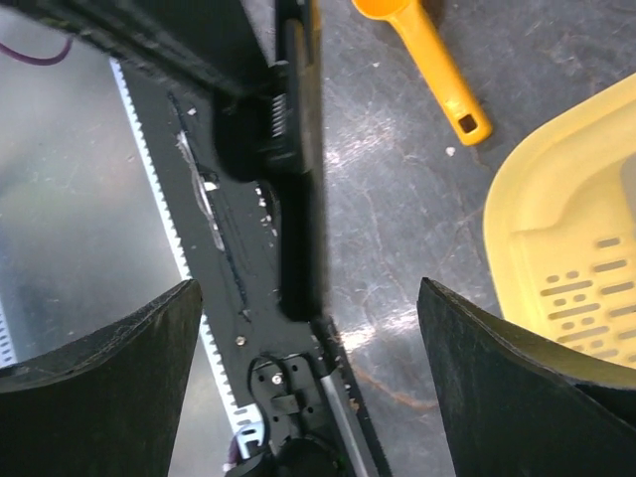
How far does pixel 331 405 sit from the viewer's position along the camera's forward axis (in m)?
0.393

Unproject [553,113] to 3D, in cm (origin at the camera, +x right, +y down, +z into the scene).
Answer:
(17.0, -9.0, 30.9)

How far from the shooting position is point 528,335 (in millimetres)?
96

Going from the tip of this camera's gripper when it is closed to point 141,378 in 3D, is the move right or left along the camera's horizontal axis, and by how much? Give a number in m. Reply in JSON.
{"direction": "left", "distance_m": 0.037}

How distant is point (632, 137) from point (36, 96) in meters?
0.648

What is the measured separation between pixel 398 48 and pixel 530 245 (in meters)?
0.208

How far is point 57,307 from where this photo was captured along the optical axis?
0.556m

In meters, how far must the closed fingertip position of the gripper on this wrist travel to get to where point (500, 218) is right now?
0.147

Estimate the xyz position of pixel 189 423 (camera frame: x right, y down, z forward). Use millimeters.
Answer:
(-141, 203, 465)

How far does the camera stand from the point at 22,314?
1.933ft

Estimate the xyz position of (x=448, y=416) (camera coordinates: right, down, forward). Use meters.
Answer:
(0.036, 0.050, 0.119)

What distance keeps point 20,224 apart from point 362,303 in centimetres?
50.1

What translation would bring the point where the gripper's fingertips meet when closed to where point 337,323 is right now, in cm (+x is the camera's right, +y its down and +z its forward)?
(2.1, 5.9, 24.0)

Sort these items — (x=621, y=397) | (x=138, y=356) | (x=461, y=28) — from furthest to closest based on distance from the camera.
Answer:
(x=461, y=28)
(x=138, y=356)
(x=621, y=397)

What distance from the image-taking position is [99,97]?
0.506 metres

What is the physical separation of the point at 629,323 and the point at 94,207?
0.530 m

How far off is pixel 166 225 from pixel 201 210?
52 mm

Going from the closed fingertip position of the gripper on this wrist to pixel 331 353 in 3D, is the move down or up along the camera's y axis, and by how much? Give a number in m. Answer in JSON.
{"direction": "down", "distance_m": 0.089}

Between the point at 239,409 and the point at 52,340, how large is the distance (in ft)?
1.000

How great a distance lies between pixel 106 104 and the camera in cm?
50.2

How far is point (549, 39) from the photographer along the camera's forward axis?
1.011 ft

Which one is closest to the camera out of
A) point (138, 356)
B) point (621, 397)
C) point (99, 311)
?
point (621, 397)

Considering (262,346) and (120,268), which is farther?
(120,268)

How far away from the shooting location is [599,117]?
21.8 cm

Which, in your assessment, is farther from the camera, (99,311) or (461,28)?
(99,311)

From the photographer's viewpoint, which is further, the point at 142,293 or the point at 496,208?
the point at 142,293

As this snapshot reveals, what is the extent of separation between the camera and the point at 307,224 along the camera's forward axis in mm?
109
